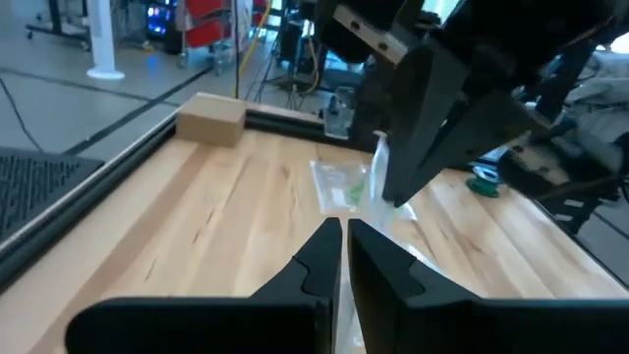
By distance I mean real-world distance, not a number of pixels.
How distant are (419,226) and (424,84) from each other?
36.2 cm

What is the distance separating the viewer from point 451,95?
161mm

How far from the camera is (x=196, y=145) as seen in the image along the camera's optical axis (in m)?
0.562

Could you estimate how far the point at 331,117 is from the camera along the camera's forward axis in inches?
30.62

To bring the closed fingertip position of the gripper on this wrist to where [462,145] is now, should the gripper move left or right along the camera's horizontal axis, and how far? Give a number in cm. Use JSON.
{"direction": "right", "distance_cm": 6.5}

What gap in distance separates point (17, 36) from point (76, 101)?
2.038 metres

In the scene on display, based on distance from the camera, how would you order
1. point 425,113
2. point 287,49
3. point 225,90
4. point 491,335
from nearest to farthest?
point 491,335 → point 425,113 → point 225,90 → point 287,49

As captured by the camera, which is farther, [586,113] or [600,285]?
[586,113]

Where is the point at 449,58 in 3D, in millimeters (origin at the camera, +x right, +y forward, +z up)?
(67, 161, 62)

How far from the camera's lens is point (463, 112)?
0.550ft

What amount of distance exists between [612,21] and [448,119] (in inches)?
3.08

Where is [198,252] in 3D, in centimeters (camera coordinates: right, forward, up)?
(-13.1, 34.8, -7.9)

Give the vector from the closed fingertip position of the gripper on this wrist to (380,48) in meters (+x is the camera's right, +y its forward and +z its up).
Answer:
(0.028, 0.080, 0.098)

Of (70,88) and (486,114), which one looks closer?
(486,114)

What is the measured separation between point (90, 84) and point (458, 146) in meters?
3.312

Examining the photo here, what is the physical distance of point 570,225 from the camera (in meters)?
0.777

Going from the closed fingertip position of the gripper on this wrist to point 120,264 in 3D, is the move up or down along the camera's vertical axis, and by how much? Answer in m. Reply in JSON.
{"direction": "down", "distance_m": 0.064}

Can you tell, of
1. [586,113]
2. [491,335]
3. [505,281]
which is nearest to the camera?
[491,335]

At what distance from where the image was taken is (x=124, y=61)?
344.4 cm

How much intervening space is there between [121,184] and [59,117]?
2238 millimetres

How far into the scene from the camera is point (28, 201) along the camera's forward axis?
56.6 cm

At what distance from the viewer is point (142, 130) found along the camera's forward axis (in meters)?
2.167

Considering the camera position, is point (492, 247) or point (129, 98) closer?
point (492, 247)

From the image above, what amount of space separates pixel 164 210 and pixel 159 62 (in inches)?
156.74

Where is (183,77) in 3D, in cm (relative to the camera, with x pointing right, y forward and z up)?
(-144.4, 342.1, 111.1)

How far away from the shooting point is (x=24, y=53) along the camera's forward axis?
299.8cm

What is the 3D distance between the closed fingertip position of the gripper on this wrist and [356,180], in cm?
46.8
